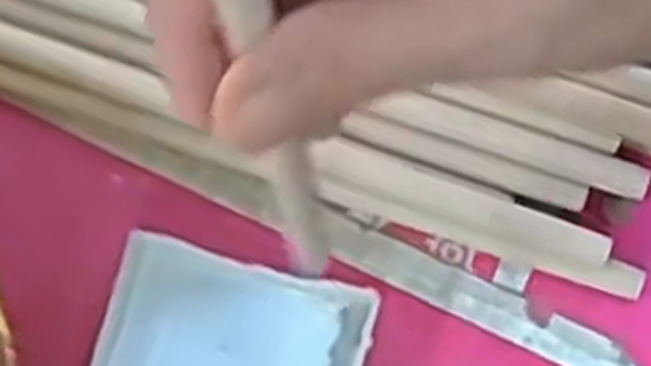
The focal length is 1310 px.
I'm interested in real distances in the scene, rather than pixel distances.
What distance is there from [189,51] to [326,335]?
15.3cm

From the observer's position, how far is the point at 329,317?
0.390m

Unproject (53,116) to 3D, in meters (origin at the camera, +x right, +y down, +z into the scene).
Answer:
(-0.083, -0.020, 0.407)

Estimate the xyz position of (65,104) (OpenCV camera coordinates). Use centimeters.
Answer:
(-7.9, -2.4, 40.4)

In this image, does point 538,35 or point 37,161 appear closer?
point 538,35

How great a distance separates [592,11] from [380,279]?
0.532ft

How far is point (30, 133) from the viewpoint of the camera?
0.407 meters

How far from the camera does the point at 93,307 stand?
0.378m

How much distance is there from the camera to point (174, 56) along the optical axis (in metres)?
0.256

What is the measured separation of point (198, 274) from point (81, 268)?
34 millimetres

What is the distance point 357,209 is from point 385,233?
1.1cm

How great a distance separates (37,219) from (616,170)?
0.563 feet

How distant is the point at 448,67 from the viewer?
0.254m

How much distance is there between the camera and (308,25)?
9.93 inches

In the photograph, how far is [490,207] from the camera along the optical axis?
0.386m

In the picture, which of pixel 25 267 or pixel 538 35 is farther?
pixel 25 267

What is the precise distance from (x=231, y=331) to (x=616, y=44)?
6.90 inches

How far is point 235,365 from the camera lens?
0.388 metres

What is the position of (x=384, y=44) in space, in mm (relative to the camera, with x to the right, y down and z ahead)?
(11, -26, 252)

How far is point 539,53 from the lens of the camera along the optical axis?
0.252 m
